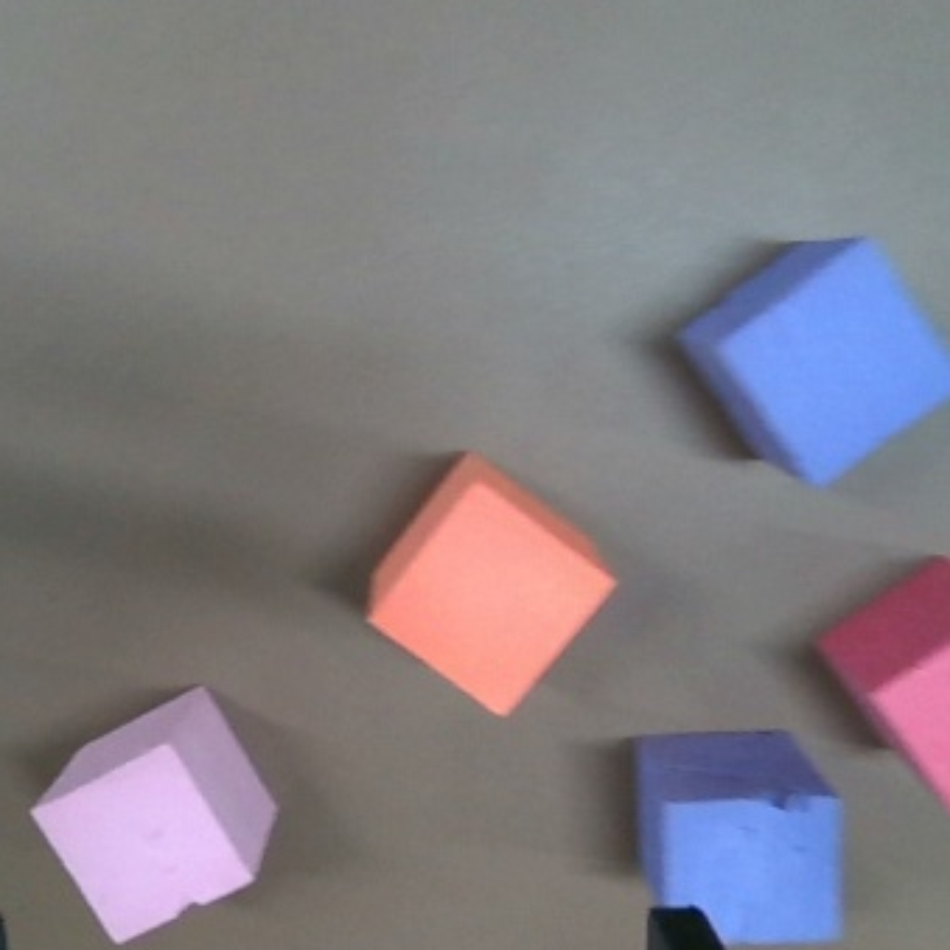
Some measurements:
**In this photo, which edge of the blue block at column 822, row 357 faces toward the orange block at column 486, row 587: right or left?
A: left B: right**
A

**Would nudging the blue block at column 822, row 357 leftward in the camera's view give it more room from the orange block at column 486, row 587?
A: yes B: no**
B

